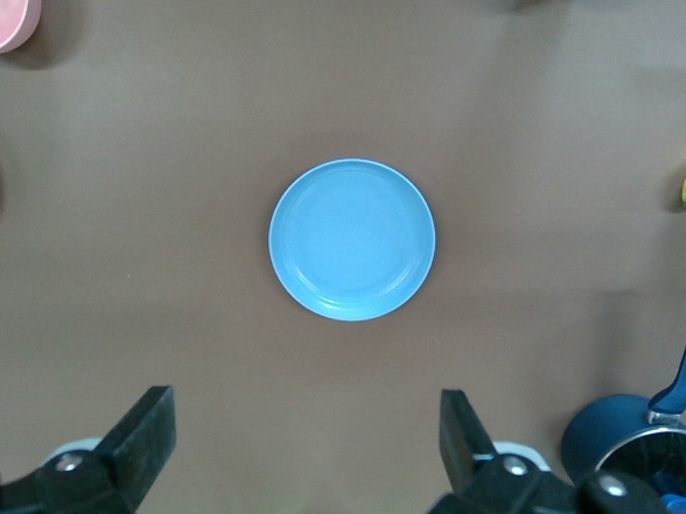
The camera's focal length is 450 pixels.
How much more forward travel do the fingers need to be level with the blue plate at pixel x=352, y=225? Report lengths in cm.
39.3 cm
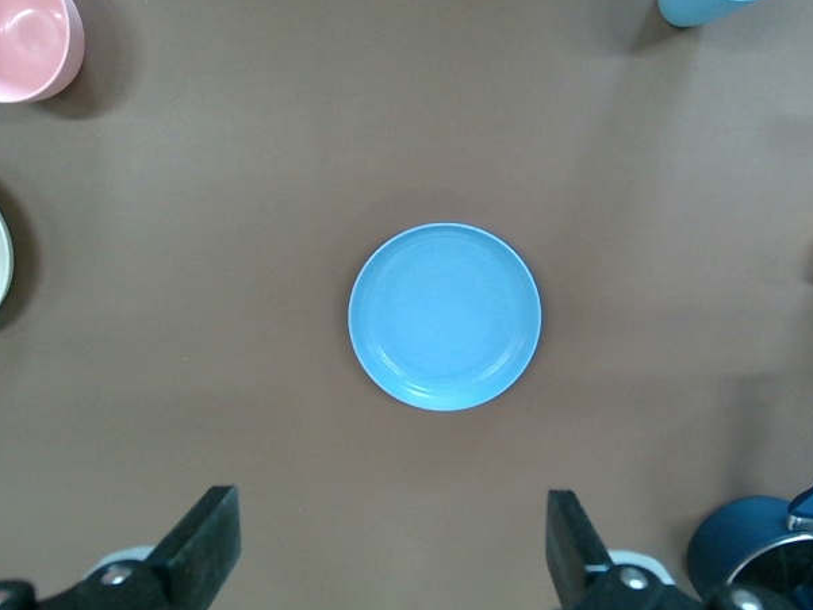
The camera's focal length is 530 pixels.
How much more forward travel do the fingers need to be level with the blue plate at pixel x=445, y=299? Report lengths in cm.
39.3 cm
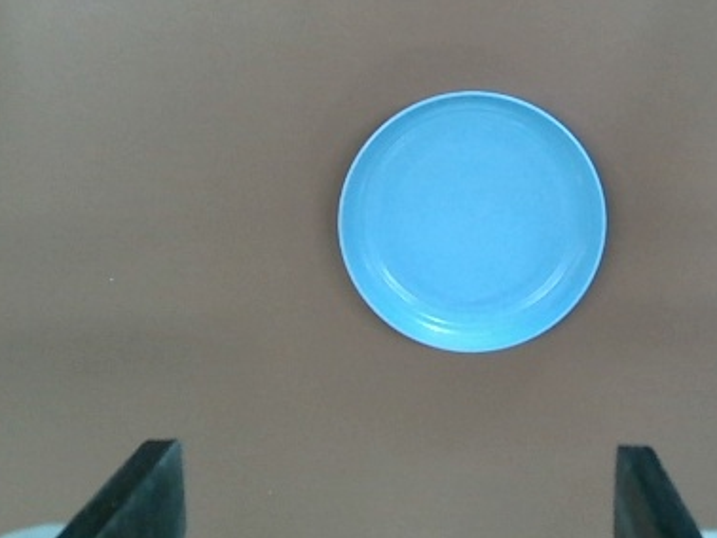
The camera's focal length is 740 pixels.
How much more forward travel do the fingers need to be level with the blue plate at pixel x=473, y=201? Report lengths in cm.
39.7 cm
